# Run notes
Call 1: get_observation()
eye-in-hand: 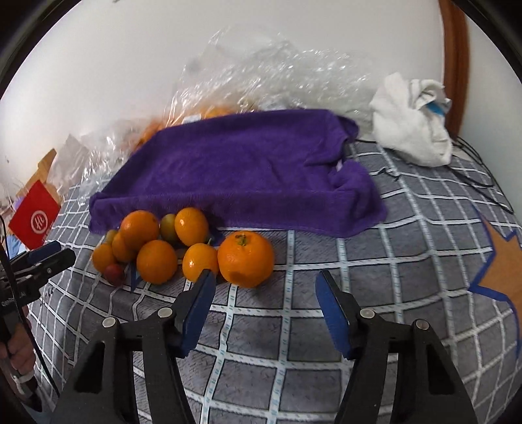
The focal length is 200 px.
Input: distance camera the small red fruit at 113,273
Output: approximately 15.7 cm
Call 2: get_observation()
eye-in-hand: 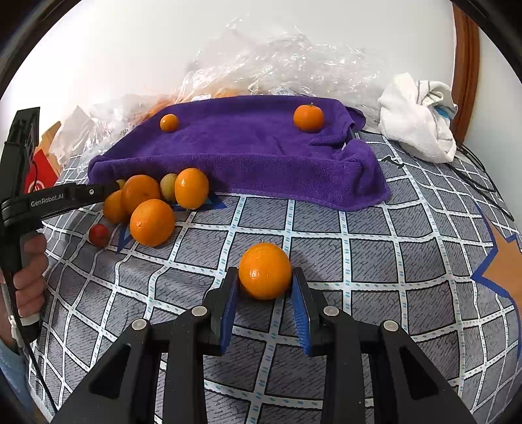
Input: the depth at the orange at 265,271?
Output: approximately 10.3 cm
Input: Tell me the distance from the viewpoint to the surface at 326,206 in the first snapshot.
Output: approximately 15.5 cm
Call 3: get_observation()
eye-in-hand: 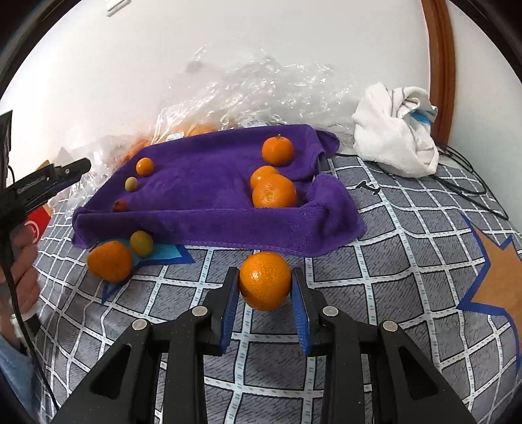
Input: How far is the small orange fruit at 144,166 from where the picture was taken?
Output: approximately 29.5 cm
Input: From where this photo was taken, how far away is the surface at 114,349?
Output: approximately 4.5 cm
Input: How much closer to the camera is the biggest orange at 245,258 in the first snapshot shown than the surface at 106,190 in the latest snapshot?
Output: 12.0 cm
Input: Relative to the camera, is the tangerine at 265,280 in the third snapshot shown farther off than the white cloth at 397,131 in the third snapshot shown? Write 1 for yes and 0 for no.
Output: 0
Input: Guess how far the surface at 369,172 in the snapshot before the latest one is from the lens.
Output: approximately 14.4 cm
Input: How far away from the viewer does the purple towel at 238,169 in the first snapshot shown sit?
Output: approximately 24.6 cm
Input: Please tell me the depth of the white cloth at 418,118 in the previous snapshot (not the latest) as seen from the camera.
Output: approximately 17.7 cm
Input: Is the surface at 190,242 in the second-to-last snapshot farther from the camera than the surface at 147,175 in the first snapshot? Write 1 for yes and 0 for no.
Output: 0
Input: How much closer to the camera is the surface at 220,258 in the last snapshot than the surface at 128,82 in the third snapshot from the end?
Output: 19.3 cm
